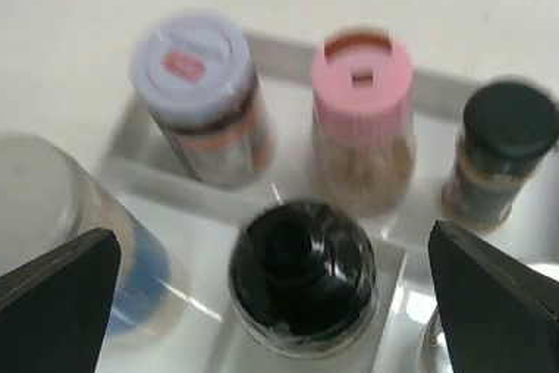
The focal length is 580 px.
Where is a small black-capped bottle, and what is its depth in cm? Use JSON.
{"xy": [304, 272], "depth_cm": 19.8}
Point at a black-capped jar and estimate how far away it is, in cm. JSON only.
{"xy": [512, 122], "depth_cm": 24.6}
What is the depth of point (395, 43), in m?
0.266
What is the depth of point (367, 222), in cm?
34.3
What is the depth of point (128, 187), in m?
0.355
